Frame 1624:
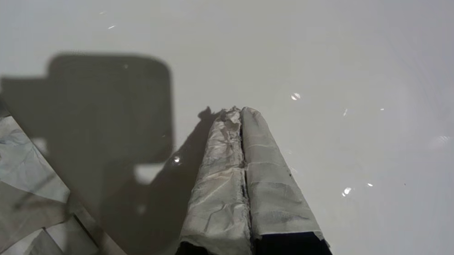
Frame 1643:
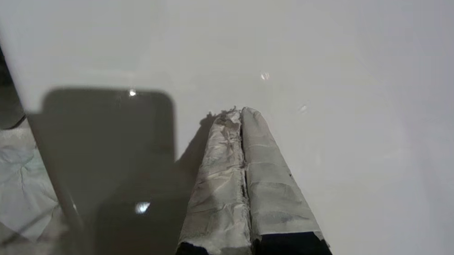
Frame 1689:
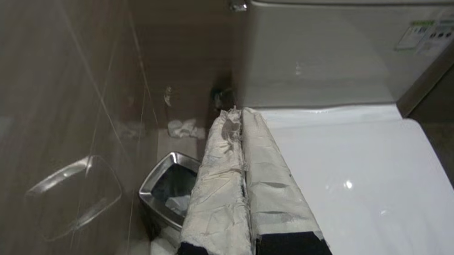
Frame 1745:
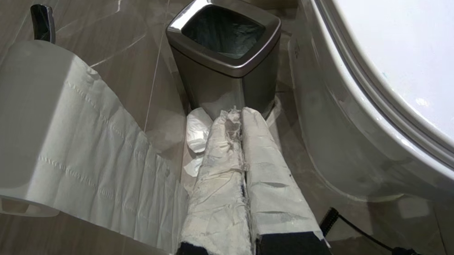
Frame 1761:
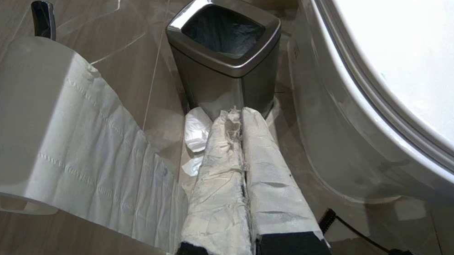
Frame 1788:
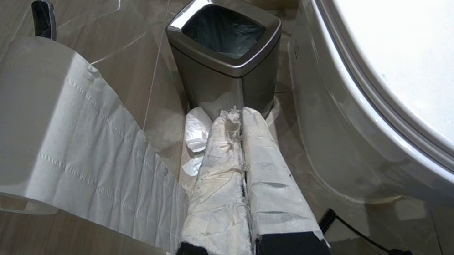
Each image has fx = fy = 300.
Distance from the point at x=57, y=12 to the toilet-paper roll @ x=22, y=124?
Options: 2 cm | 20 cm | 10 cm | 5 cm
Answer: 20 cm
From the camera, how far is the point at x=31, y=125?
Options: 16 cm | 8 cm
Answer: 16 cm
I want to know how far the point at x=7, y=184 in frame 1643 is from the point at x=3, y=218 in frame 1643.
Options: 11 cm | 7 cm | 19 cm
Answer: 7 cm
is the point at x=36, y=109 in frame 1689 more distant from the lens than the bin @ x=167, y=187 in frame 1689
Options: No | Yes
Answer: No
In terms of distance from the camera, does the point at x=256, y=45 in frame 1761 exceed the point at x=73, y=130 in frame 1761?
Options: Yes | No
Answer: Yes
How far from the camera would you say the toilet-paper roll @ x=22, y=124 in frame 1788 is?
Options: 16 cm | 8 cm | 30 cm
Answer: 16 cm
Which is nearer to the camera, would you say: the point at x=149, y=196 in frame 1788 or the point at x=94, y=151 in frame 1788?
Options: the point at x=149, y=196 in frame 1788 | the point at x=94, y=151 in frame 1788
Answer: the point at x=94, y=151 in frame 1788
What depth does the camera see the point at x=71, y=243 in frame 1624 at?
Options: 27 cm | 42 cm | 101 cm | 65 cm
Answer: 65 cm
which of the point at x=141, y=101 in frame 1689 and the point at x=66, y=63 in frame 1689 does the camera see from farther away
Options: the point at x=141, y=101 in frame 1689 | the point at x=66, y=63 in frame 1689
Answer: the point at x=141, y=101 in frame 1689
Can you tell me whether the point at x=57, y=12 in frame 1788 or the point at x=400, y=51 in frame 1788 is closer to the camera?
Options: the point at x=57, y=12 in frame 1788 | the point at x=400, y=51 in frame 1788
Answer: the point at x=57, y=12 in frame 1788
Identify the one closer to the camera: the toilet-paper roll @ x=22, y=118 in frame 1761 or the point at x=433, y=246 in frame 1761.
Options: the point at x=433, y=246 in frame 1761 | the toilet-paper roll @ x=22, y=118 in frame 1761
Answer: the toilet-paper roll @ x=22, y=118 in frame 1761
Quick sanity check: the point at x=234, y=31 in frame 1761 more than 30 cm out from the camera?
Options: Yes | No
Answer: Yes
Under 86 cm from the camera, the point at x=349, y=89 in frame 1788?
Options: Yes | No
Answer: Yes
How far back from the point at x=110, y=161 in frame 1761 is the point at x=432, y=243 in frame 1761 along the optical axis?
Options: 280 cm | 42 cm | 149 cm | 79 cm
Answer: 42 cm
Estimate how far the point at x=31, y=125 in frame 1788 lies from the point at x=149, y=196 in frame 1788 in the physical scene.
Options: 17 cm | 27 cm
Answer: 17 cm
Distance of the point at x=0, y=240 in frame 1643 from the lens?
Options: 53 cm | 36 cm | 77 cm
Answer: 53 cm
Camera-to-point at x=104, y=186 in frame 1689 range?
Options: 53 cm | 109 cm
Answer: 53 cm
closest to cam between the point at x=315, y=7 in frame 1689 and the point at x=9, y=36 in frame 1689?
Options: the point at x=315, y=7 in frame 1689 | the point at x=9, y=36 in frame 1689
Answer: the point at x=9, y=36 in frame 1689
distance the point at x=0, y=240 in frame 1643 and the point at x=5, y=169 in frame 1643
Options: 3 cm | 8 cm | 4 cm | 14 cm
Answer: 14 cm
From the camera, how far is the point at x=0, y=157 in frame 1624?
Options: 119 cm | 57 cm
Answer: 57 cm
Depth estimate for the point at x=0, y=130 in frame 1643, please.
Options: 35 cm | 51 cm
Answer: 51 cm
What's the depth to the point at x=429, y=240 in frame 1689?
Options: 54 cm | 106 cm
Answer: 54 cm
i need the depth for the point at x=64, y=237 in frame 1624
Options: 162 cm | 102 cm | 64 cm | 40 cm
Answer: 64 cm
